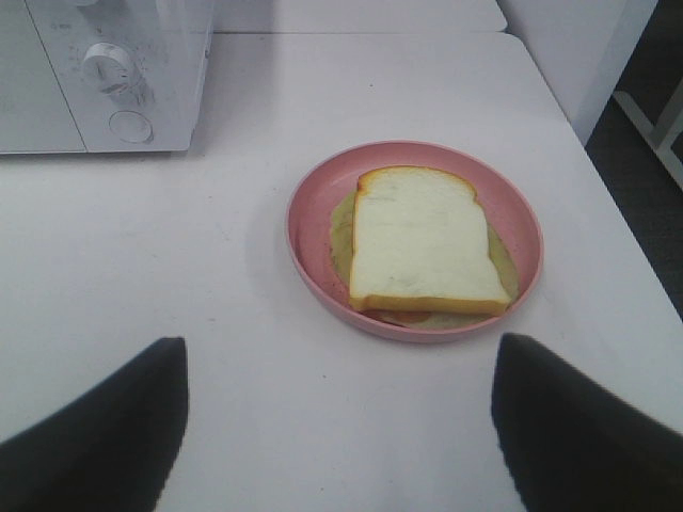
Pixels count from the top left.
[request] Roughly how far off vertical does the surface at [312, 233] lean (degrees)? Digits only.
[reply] 76
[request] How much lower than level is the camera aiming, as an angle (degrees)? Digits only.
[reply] 51
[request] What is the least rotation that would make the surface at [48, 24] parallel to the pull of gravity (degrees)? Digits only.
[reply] 1
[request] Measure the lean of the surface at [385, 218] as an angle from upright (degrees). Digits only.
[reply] 89
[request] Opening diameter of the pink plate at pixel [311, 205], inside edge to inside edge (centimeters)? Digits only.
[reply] 20.0
